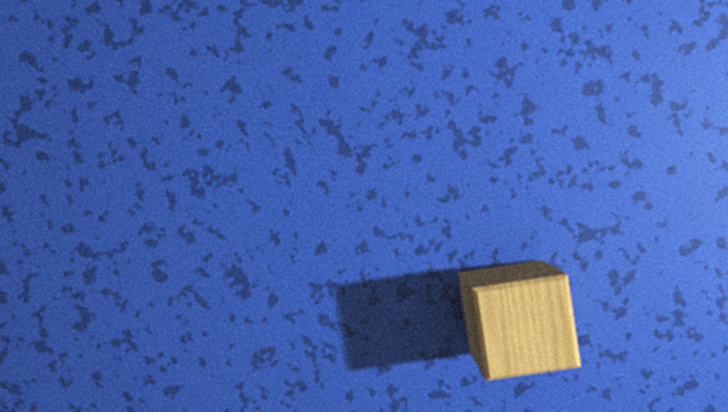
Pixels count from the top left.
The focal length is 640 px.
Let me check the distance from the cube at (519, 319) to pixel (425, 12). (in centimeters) distance from the cube at (519, 319) to pixel (425, 12) is roughly 11.8 centimetres
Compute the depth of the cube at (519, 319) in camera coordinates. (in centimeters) The camera's distance to the cube at (519, 319) comes out to 21.7 centimetres.
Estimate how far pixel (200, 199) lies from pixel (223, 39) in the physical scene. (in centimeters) The distance separating pixel (223, 39) and pixel (200, 199) is roughly 6.3 centimetres.
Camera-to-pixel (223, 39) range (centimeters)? The estimated depth of pixel (223, 39) from the camera is 24.1 centimetres.
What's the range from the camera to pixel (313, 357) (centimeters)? The estimated depth of pixel (313, 357) from the camera is 25.0 centimetres.
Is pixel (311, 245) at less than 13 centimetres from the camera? No.
